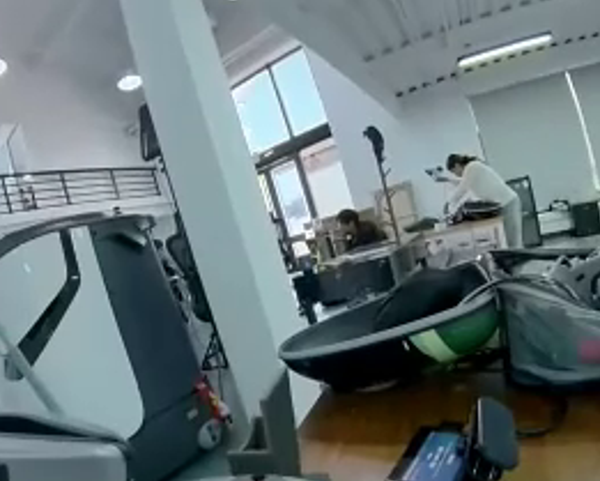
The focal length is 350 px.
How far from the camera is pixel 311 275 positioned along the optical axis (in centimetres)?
172.4

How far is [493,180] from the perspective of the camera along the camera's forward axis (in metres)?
3.071

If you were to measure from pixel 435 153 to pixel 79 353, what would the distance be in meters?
5.660

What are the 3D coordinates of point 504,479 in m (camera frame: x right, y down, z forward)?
(0.224, 0.238, 0.287)

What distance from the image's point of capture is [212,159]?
1120mm

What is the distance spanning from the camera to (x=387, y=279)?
1468mm

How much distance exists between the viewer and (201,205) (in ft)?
3.838

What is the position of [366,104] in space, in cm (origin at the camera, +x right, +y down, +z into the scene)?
(112.2, -227.5, 581.0)

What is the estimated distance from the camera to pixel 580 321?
369mm

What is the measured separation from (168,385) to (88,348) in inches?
13.33

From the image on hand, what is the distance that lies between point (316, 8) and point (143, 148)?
186.2cm

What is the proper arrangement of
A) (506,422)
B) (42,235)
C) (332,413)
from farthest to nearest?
(42,235) > (332,413) > (506,422)

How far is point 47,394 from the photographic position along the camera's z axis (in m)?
0.640

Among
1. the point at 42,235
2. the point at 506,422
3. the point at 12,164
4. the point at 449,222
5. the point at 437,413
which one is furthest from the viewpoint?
the point at 12,164

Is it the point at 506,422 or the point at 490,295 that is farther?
the point at 490,295

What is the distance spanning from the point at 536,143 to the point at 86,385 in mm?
5950

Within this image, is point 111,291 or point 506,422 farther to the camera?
point 111,291

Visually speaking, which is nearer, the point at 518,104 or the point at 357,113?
the point at 518,104

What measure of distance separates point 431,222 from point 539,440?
139.08 inches

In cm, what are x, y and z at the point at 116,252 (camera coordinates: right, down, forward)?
(-66.8, 2.5, 116.7)

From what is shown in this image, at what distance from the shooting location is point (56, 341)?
0.917 m

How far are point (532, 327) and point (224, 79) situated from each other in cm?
126.3

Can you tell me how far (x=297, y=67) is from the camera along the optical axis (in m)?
6.353
